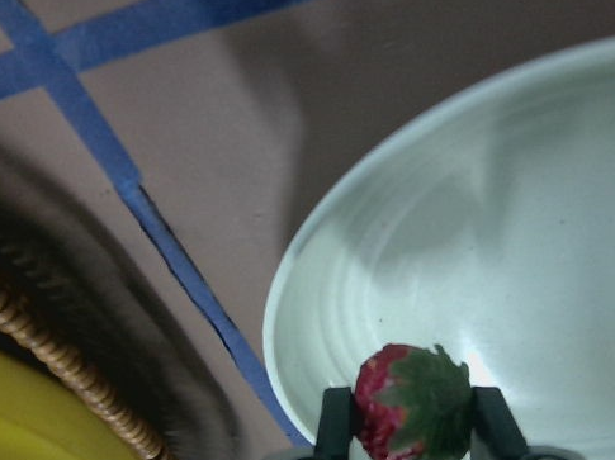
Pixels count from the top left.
| the plate at pixel (559, 228) distance along gripper axis (mm) | 11 |
| the strawberry at pixel (414, 393) distance to camera (mm) | 136 |
| the strawberry at pixel (414, 393) height off gripper centerline, wrist view (mm; count down as positive) | -16 |
| the plate at pixel (559, 228) left-right relation to gripper | right |
